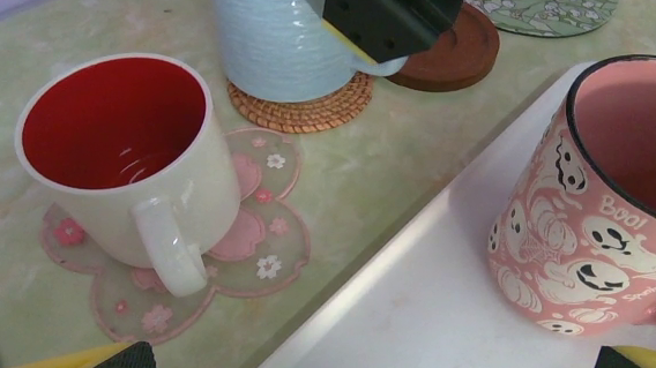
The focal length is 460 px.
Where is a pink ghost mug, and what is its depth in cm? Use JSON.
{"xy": [628, 197], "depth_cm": 14.9}
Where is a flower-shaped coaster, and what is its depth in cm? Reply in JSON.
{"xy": [240, 243], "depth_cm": 26.2}
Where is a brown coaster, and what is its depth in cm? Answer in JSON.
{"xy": [454, 53], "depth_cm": 35.2}
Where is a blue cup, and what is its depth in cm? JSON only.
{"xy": [275, 20], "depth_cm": 26.1}
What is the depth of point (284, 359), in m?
0.222
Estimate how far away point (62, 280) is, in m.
0.246
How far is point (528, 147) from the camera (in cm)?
31.0
